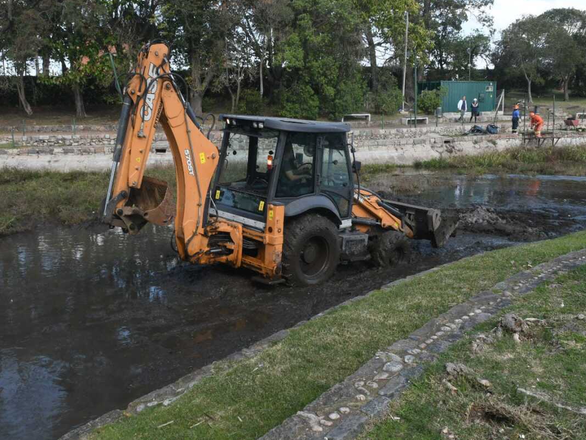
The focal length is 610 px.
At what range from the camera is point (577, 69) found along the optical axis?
42.5 metres

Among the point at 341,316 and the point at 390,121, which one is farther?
the point at 390,121

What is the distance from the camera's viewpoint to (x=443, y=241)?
1151 cm

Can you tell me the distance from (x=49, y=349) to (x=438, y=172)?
18.1 metres

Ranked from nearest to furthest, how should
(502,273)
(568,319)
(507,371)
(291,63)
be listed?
(507,371)
(568,319)
(502,273)
(291,63)

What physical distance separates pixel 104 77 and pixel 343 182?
20.6 metres

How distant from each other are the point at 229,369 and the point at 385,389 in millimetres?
1598

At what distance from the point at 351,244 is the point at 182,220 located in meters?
2.79

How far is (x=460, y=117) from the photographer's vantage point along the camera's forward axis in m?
32.7

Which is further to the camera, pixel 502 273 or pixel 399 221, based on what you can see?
pixel 399 221

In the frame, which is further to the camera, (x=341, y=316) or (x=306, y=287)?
(x=306, y=287)

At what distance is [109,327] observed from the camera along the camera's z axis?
7.54m

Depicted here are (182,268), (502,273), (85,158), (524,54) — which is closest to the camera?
(502,273)

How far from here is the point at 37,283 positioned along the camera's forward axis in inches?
365

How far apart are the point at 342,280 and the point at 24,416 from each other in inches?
202

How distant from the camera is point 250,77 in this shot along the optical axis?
3051 cm

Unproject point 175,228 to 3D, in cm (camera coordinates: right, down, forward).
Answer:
(-158, 11, 824)

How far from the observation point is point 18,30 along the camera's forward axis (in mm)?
24547

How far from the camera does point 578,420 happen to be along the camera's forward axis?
4.27 m

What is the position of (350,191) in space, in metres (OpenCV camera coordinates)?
(0.91, -0.44, 9.59)

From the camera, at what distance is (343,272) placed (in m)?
9.97

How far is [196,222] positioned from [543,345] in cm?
460

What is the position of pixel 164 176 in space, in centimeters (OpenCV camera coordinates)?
(-358, -121, 1702)
